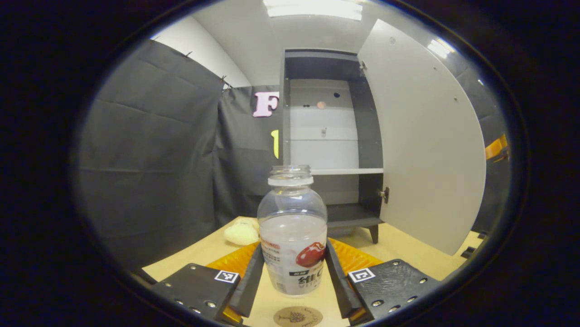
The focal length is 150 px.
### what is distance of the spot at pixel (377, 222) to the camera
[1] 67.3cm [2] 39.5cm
[2] 39.5cm

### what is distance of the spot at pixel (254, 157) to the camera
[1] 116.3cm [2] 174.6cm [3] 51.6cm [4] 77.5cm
[1] 116.3cm

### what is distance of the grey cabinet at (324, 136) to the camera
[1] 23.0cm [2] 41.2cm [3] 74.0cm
[3] 74.0cm

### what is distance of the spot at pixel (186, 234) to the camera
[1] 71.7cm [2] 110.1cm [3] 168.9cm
[1] 71.7cm

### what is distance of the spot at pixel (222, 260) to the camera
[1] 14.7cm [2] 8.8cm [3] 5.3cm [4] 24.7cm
[2] 8.8cm

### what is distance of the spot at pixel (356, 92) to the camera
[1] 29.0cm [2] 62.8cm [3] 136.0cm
[2] 62.8cm

